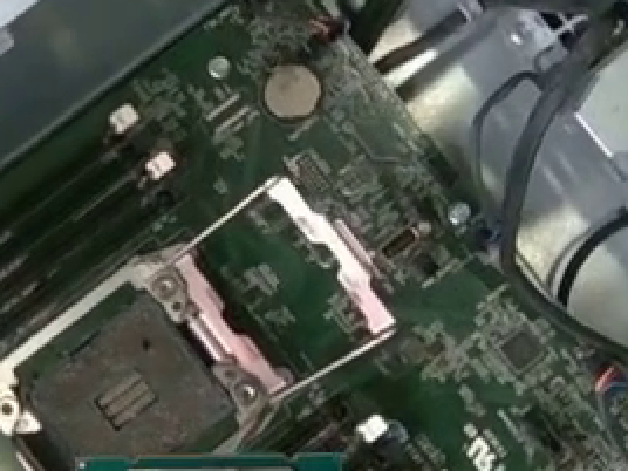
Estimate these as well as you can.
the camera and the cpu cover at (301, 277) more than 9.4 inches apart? Yes.
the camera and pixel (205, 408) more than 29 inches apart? No.
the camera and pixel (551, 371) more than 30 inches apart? No.
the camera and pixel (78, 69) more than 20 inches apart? No.
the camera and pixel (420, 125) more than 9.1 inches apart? Yes.
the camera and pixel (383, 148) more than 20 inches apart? No.
